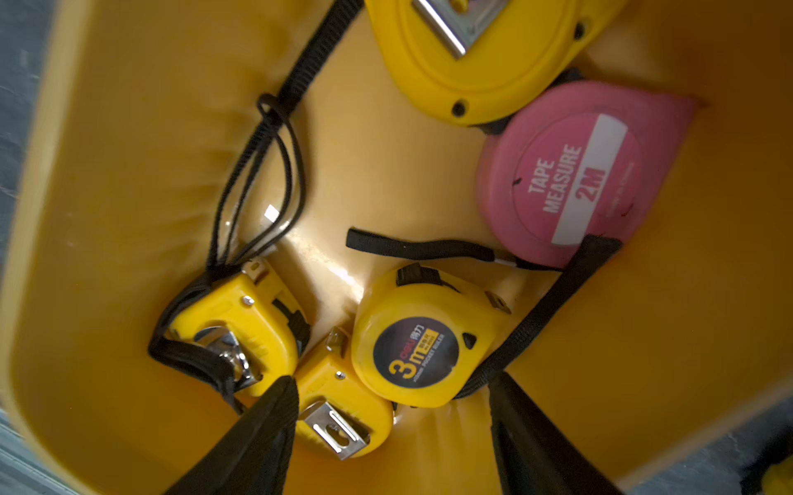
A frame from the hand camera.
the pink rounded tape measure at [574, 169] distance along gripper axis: 3.5 centimeters
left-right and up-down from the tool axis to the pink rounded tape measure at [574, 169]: 6.4 centimeters right and 6.5 centimeters up
